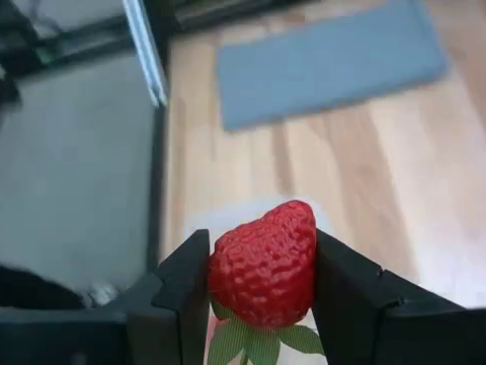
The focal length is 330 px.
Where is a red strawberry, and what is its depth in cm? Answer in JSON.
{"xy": [260, 270], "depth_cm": 8.5}
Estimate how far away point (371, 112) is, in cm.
33.2
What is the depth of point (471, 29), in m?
0.336
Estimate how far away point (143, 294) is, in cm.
6.4
